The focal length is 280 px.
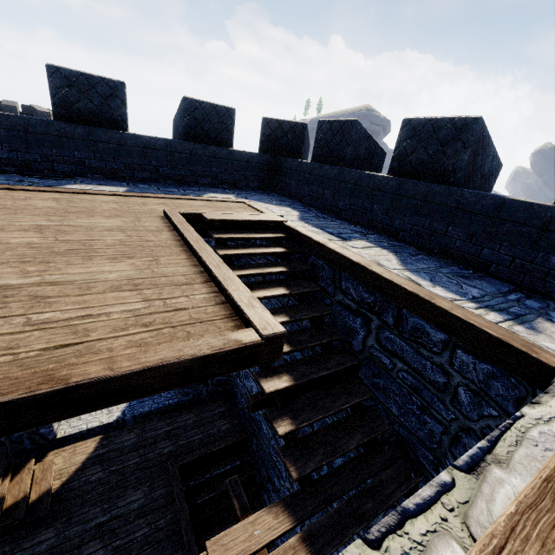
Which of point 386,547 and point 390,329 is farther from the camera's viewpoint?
point 390,329

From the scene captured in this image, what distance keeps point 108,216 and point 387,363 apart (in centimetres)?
415

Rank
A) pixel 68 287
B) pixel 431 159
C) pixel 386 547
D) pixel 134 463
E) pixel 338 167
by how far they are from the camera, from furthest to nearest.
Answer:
pixel 134 463, pixel 338 167, pixel 431 159, pixel 68 287, pixel 386 547

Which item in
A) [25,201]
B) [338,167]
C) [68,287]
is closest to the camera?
[68,287]

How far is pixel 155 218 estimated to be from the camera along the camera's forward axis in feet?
13.1

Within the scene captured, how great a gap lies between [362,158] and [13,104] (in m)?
45.5

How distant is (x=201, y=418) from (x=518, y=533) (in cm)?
811

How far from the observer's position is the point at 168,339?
5.42ft

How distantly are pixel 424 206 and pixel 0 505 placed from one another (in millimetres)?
9188

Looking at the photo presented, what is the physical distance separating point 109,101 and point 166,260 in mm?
5542

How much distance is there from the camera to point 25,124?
17.5ft

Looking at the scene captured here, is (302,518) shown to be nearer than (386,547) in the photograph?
No

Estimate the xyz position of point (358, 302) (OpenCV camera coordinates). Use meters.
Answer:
(1.14, 0.35, 3.89)

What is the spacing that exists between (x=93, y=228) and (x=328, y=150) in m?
5.38

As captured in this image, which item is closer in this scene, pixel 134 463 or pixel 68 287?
pixel 68 287

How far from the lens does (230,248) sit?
160 inches

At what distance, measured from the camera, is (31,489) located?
224 inches

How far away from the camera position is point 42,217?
330 centimetres

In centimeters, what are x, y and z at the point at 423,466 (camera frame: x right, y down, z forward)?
(171, 221, 325)

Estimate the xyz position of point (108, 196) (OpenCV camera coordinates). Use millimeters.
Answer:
(-2901, -1395, 4773)

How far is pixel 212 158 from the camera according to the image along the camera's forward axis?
7.25m

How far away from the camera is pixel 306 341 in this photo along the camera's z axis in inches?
141

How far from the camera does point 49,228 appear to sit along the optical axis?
9.84 feet
